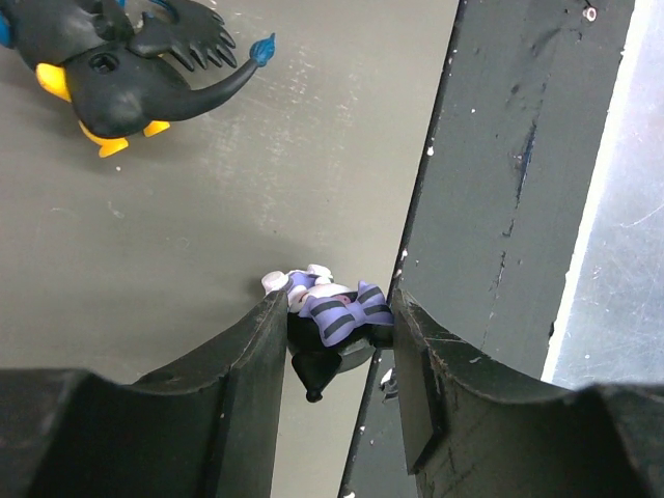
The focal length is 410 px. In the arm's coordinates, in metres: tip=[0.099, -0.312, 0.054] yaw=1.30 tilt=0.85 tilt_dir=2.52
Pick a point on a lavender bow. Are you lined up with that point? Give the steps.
Lavender bow: pixel (337, 319)
Going straight down, the gripper lands at: (339, 301)
Error right in the image ~ -0.006 m
Error up in the image ~ -0.002 m
Image right, in the arm's axes = (cos(yaw), sin(yaw)) = (cos(1.30), sin(1.30)) = (0.267, 0.964)
Image up, in the arm's axes = (-sin(yaw), cos(yaw)) = (-0.964, 0.267)
Move = error right * image right + error up * image up = -0.006 * (0.267, 0.964) + (-0.002) * (-0.964, 0.267) = (0.000, -0.006) m
Target = tip + move = (0.099, -0.312) + (0.000, -0.006) = (0.099, -0.318) m
Length of the move = sqrt(0.000**2 + (-0.006)**2) = 0.006 m
Lined up (within 0.02 m)? 0.006 < 0.02, so yes
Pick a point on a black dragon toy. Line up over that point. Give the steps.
Black dragon toy: pixel (88, 57)
Going straight down, the gripper lands at: (339, 301)
Error right in the image ~ -0.078 m
Error up in the image ~ 0.079 m
Image right, in the arm's axes = (cos(yaw), sin(yaw)) = (cos(1.30), sin(1.30)) = (0.267, 0.964)
Image up, in the arm's axes = (-sin(yaw), cos(yaw)) = (-0.964, 0.267)
Move = error right * image right + error up * image up = -0.078 * (0.267, 0.964) + 0.079 * (-0.964, 0.267) = (-0.097, -0.054) m
Target = tip + move = (0.099, -0.312) + (-0.097, -0.054) = (0.002, -0.366) m
Length of the move = sqrt((-0.097)**2 + (-0.054)**2) = 0.111 m
Lined up already (within 0.02 m)? 0.111 >= 0.02, so no
